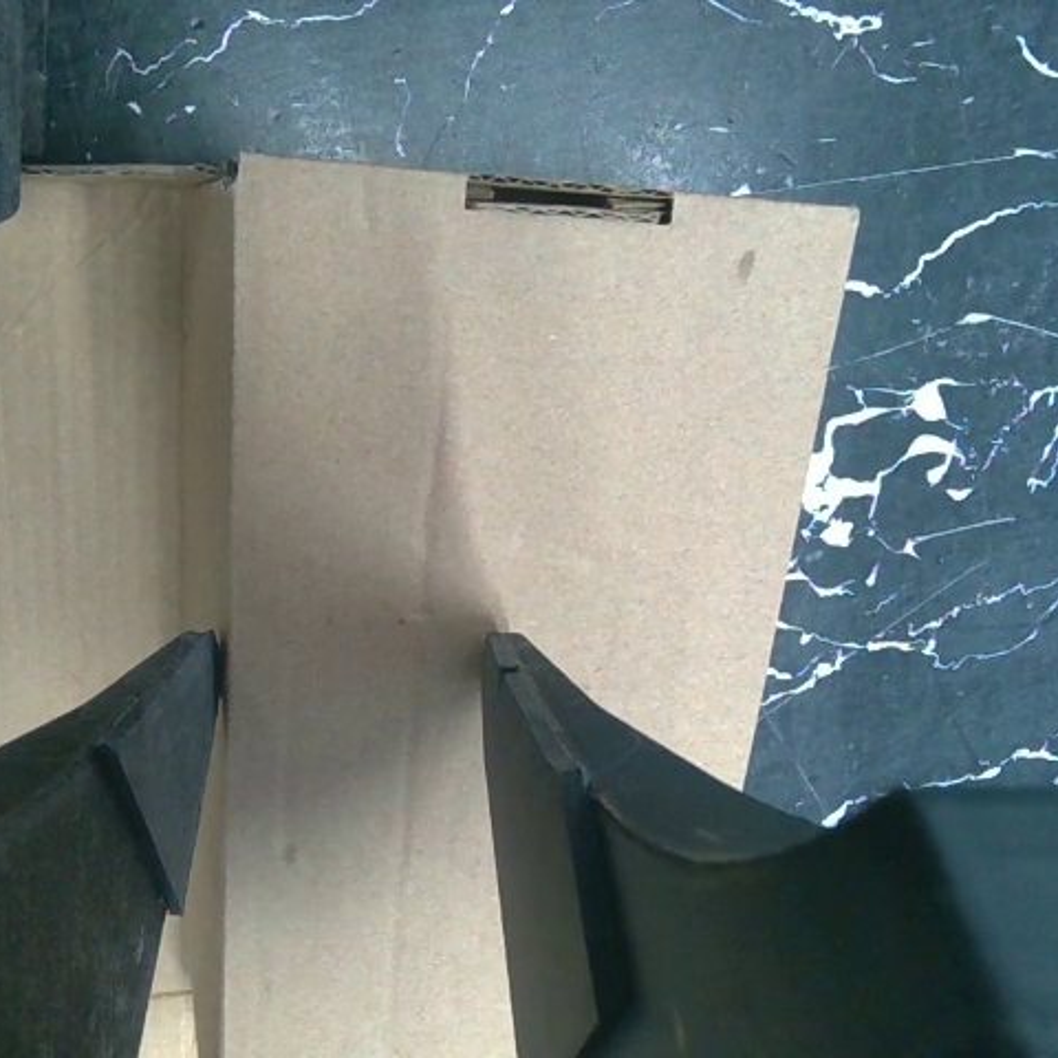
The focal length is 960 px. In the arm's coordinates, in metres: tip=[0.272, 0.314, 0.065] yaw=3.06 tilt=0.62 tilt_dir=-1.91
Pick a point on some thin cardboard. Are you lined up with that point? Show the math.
Thin cardboard: at (492, 450)
Where the gripper would land if lowered vertically: (343, 651)
Gap right in the image ≈ 0.022 m
Gap up in the image ≈ 0.031 m
Image right, in the arm's axes = (cos(yaw), sin(yaw)) = (cos(3.06), sin(3.06)) = (-0.997, 0.082)
Image up, in the arm's axes = (-sin(yaw), cos(yaw)) = (-0.082, -0.997)
Move = gap right × image right + gap up × image up = 0.022 × (-0.997, 0.082) + 0.031 × (-0.082, -0.997) = (-0.024, -0.029) m
Goal = tip + move = (0.272, 0.314) + (-0.024, -0.029) = (0.248, 0.285) m
Distance to move = √((-0.024)² + (-0.029)²) = 0.038 m
Lined up (within 0.02 m)? 0.038 ≥ 0.02, so no
